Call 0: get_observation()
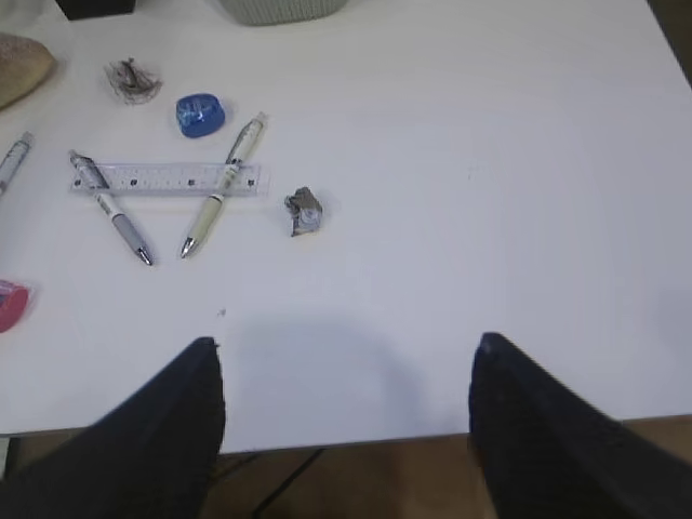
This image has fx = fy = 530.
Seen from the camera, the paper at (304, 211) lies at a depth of 39.0 cm.
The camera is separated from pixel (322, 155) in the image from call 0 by 44.7 cm.
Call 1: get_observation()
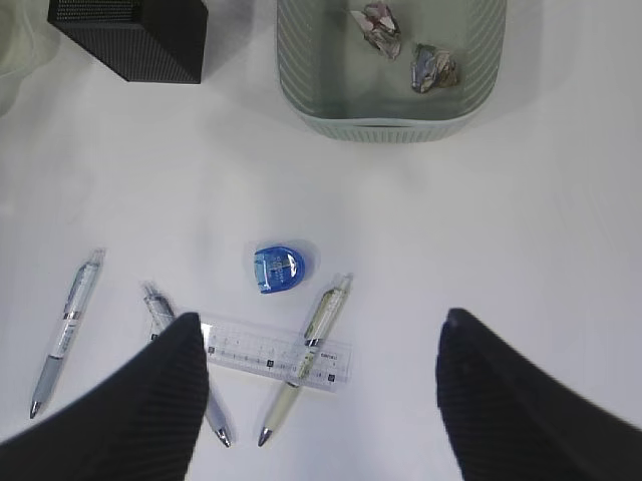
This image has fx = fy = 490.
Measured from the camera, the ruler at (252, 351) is 40.7 cm away.
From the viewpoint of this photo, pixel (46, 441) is 6.9 cm away.
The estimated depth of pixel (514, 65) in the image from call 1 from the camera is 40.8 cm.
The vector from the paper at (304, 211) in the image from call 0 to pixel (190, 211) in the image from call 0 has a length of 10.7 cm.
